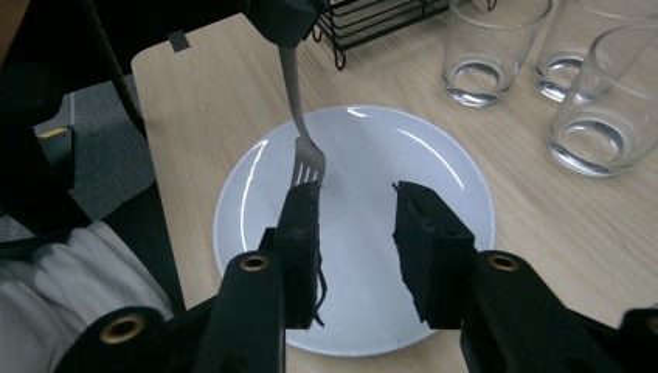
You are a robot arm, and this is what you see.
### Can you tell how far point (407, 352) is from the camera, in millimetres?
212 millimetres.

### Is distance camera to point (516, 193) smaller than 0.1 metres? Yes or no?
No.

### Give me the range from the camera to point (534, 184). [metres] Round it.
0.26 metres.

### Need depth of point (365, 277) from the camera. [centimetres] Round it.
24 centimetres.

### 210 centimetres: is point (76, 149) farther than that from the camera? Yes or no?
No.

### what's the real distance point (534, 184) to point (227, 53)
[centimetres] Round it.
36 centimetres.

